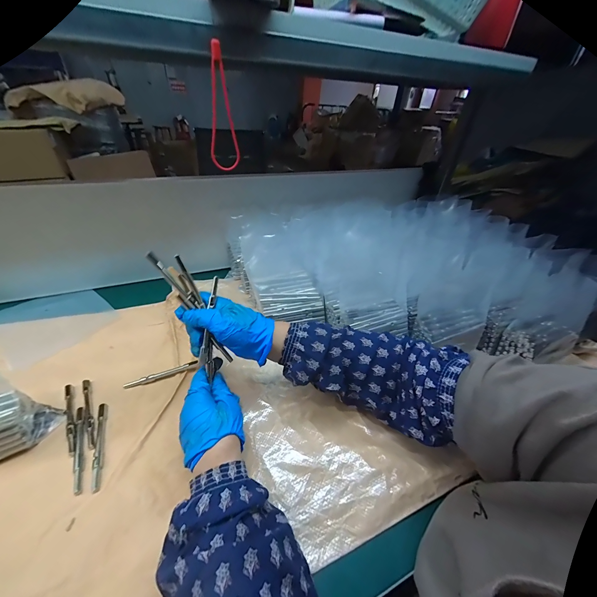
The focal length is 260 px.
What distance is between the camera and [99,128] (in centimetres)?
161.7

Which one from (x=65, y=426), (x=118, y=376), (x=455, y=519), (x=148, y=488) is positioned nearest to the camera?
(x=455, y=519)

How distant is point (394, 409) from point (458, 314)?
0.768 feet

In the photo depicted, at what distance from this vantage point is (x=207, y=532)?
22.7 centimetres

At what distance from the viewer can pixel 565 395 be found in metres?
0.19

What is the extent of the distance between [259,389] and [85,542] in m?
0.23

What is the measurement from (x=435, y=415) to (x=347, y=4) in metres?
0.56

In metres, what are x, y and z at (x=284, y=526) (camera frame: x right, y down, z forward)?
(-0.014, 0.225, 0.256)

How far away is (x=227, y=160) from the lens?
1.83 meters

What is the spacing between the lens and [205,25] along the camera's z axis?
11.84 inches

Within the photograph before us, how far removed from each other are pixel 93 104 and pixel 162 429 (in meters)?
2.06

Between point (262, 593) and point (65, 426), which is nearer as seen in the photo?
point (262, 593)

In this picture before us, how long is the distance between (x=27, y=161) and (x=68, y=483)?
1.73 meters

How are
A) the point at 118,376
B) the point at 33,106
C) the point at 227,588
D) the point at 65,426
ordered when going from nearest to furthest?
1. the point at 227,588
2. the point at 65,426
3. the point at 118,376
4. the point at 33,106

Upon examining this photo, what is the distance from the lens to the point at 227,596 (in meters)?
0.20

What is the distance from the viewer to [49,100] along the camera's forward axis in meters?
1.44

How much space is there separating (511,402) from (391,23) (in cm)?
54.4

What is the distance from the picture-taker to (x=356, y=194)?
2.103ft

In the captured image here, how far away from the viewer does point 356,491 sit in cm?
30.3

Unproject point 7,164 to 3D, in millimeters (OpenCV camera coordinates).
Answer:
(-1421, -656, 1266)

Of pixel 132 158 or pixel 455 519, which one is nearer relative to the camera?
pixel 455 519

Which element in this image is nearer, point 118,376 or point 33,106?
point 118,376

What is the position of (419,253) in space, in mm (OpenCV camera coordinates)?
(238, -88, 510)
